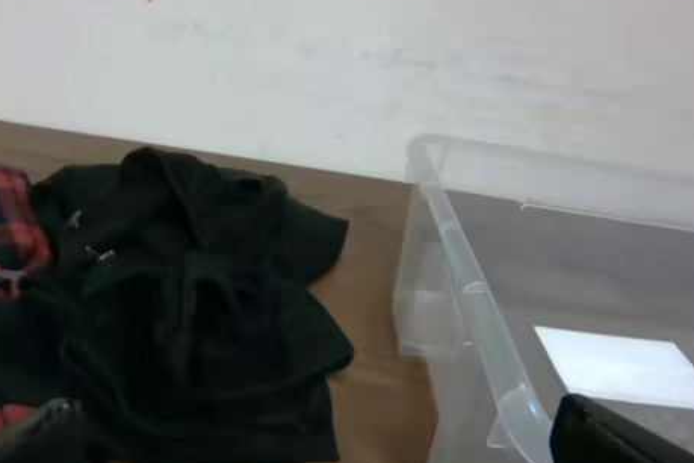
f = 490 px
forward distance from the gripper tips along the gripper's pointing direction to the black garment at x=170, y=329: 15.9 cm.
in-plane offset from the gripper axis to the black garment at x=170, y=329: 7.8 cm left, 9.1 cm down.
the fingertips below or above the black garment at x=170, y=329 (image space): Below.
